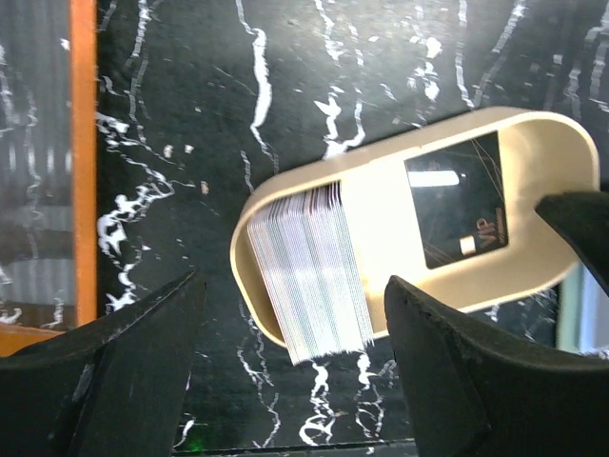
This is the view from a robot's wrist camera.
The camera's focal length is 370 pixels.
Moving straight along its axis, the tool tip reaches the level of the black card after 0.08 m.
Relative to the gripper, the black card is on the right.
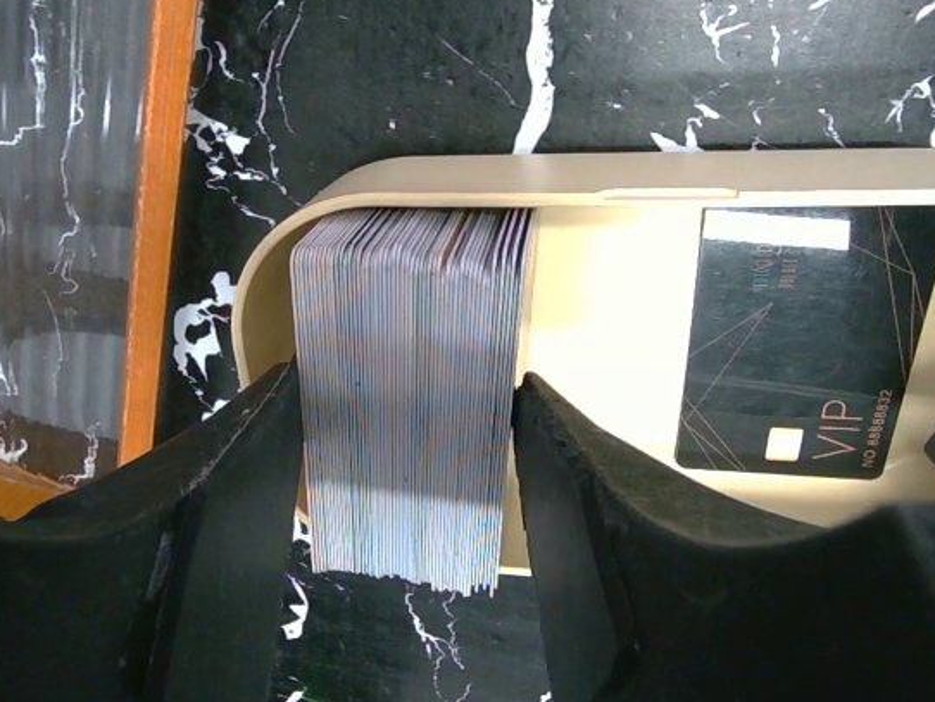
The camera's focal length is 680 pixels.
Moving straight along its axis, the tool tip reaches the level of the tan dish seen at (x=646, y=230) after 0.04 m.
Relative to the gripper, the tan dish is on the right.
